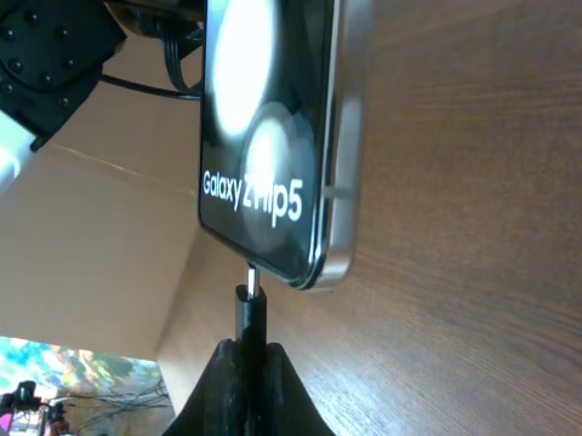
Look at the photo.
**Question:** Tell me by how much the point at (102, 121) is farther from the camera than the glossy black phone at pixel (264, 133). Measure in centimeters. Leave out the unit.
**Answer:** 69.8

**Question:** Distance of the point at (388, 198) from the lens? Measure in centimeters. Leave out the unit.
**Answer:** 41.4

**Question:** distance from the point at (280, 383) to the glossy black phone at pixel (264, 133)? Measure in centimeters. Leave out the unit.
**Answer:** 4.7

